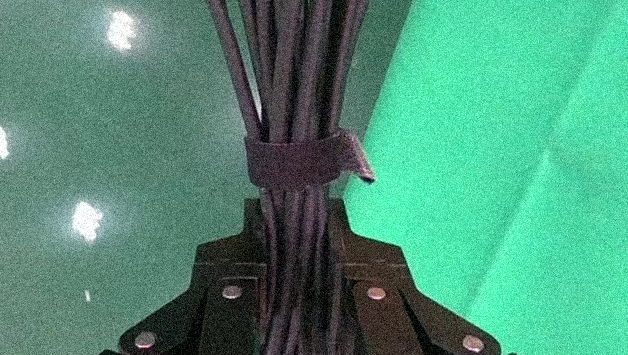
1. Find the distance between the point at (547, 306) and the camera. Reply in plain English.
36.9 centimeters or so.
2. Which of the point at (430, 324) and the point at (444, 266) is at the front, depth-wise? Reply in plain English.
The point at (430, 324), it seems.
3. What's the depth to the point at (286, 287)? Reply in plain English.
Roughly 14.7 centimeters from the viewpoint.
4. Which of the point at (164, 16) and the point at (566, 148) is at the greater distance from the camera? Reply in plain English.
The farther one is the point at (164, 16).
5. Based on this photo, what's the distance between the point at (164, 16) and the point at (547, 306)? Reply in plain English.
Roughly 38.3 centimeters in a straight line.
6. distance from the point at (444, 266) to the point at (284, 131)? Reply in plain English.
I'd say 29.0 centimeters.
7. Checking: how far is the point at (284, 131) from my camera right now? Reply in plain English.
Looks like 13.8 centimeters.
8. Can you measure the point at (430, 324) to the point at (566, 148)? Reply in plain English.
Somewhere around 26.7 centimeters.
